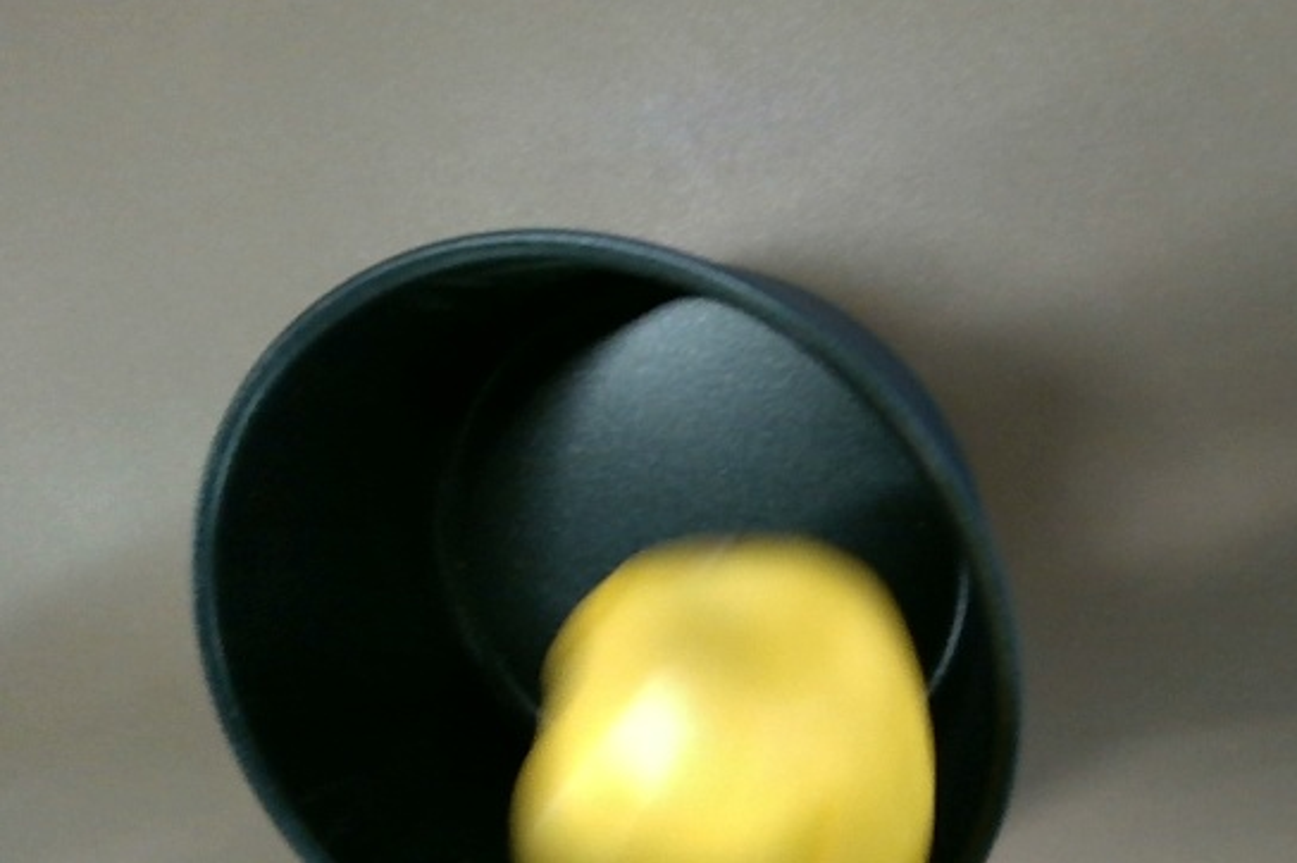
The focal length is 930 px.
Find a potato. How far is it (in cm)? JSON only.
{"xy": [730, 775], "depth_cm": 14.6}
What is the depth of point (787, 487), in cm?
23.8
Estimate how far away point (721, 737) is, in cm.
14.7
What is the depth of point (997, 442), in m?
0.232
